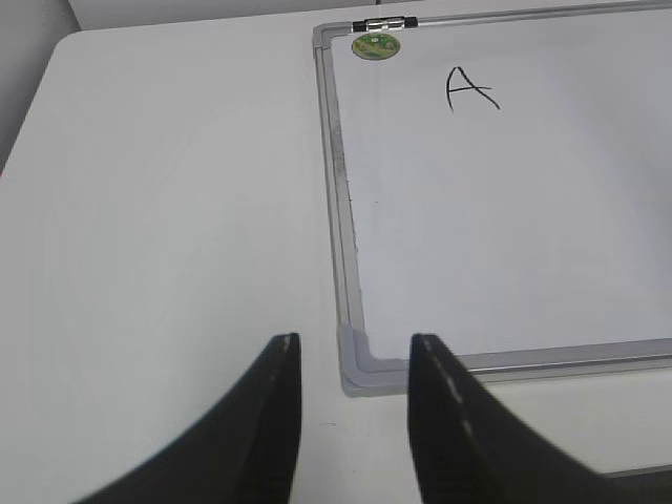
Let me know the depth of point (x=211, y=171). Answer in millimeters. About 480 mm
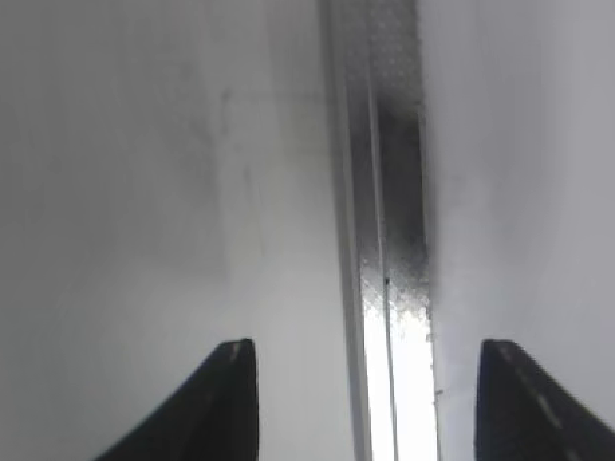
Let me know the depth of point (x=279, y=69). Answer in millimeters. About 141 mm
